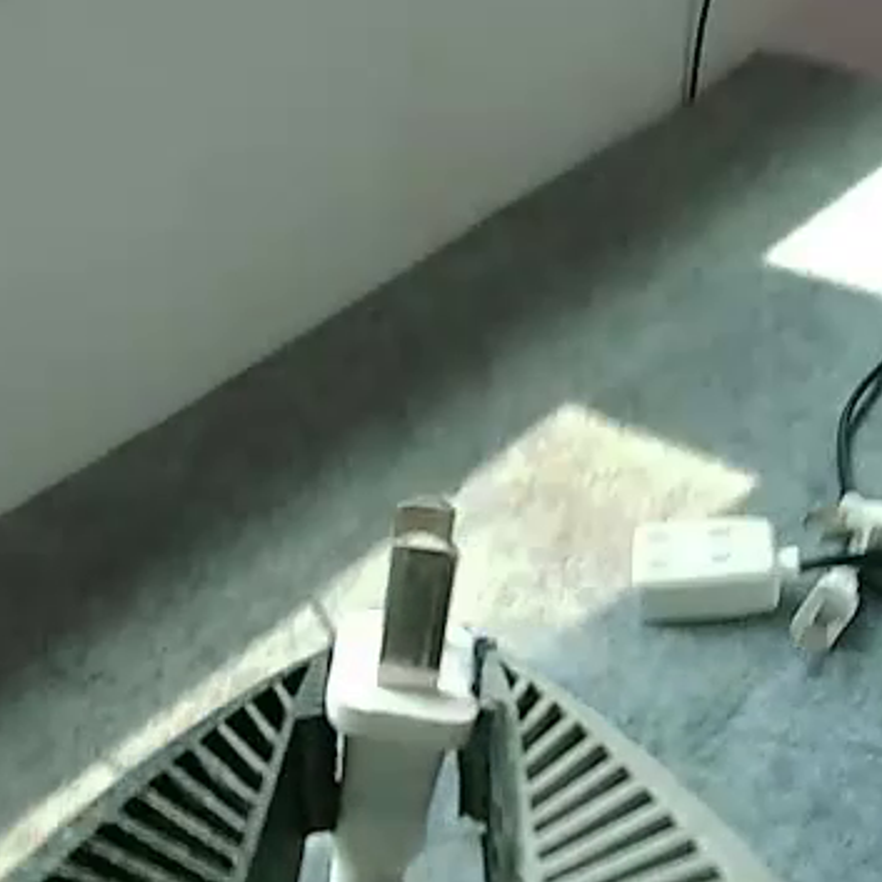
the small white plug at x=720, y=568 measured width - 3.5 cm
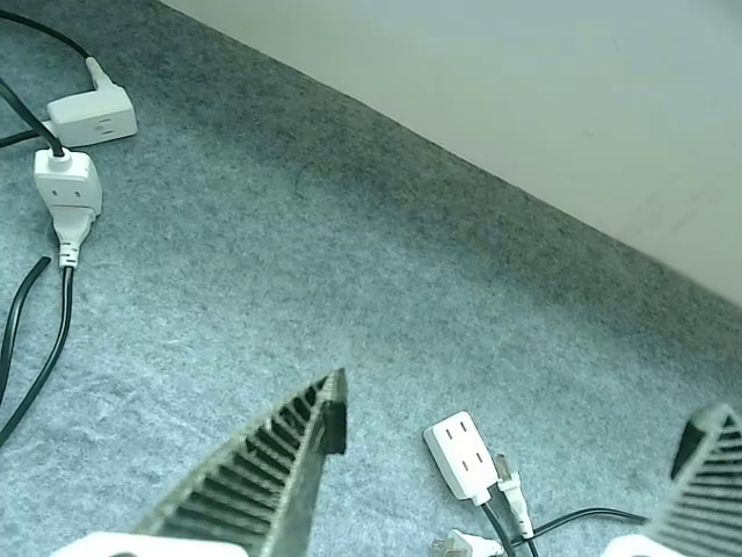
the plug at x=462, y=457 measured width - 3.4 cm
